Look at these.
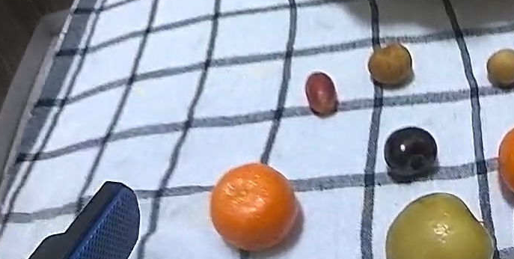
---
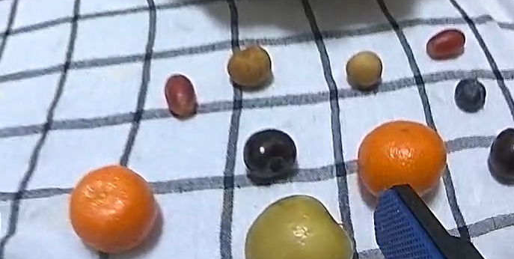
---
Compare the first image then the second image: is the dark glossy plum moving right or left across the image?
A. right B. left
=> B
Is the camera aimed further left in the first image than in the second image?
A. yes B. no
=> A
